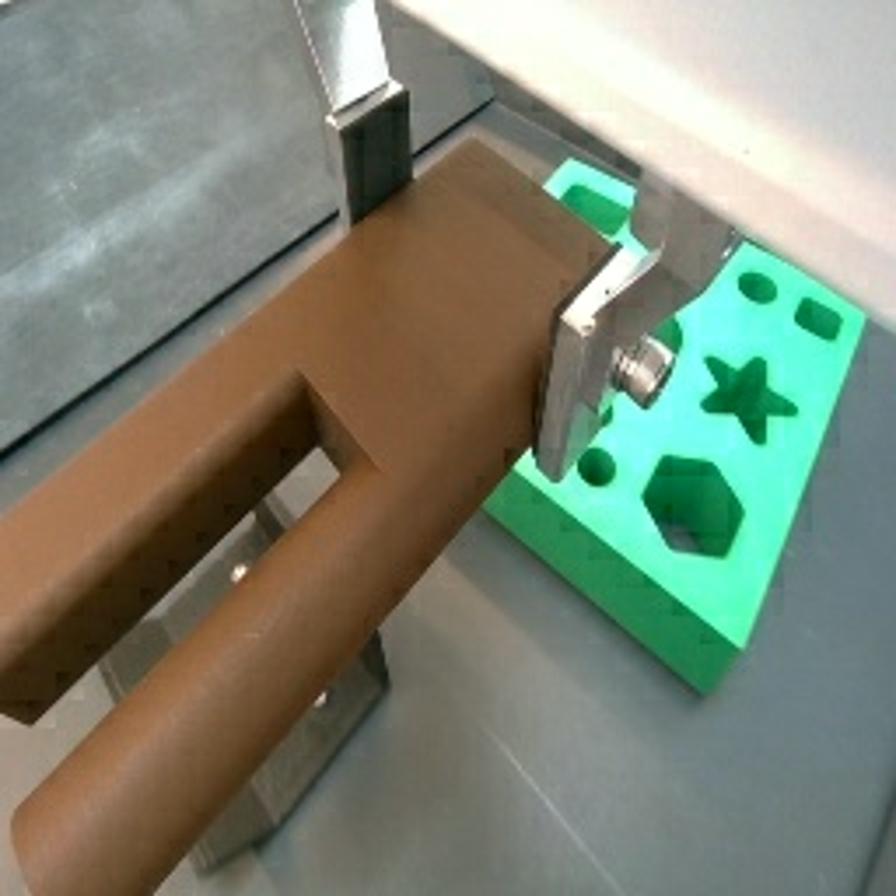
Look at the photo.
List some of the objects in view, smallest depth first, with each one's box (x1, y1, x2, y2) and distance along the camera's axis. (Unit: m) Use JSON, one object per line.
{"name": "gray metal bracket", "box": [98, 494, 388, 872], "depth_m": 0.276}
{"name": "green shape sorter block", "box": [486, 161, 864, 693], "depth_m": 0.333}

